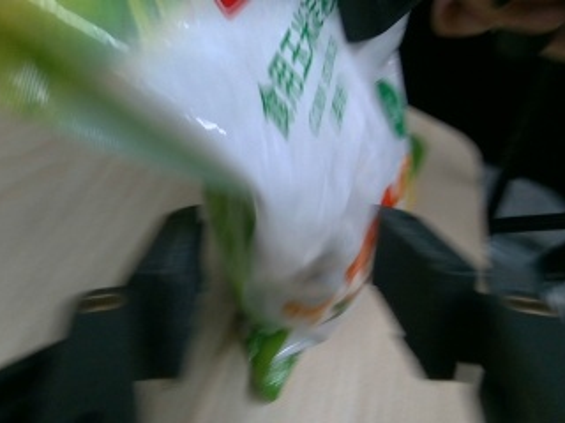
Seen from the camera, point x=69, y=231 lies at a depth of 6.2in.
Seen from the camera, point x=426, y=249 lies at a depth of 3.3in.
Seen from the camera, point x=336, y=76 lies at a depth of 4.7in.
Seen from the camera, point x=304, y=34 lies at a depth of 4.3in.
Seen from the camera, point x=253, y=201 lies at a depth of 3.4in.
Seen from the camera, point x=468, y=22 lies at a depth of 7.6in.
